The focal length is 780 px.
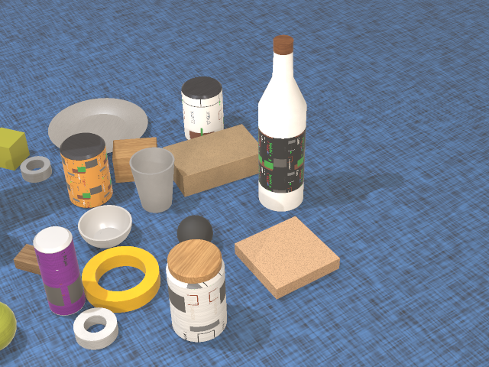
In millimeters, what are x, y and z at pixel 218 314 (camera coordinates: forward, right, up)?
(1075, -36, -180)

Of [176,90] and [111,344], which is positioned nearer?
[111,344]

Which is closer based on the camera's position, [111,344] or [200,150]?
[111,344]

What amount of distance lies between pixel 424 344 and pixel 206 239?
359 mm

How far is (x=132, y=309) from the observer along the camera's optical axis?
1146mm

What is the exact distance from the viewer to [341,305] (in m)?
1.148

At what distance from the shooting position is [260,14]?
6.119 feet

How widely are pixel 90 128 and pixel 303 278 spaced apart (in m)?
0.567

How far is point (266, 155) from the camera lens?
125.0cm

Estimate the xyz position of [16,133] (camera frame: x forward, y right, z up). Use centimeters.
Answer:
(141.3, -41.1, 9.0)

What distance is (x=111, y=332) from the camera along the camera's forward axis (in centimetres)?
109.1

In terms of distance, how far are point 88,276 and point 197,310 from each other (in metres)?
0.209

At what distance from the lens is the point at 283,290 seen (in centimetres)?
115.4

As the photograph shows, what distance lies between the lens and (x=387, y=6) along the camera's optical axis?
1884mm

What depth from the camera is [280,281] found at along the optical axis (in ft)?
3.789

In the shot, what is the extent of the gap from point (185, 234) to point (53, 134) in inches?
16.22

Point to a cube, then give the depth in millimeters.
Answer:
[12,148], 1390 millimeters

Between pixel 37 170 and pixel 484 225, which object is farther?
pixel 37 170
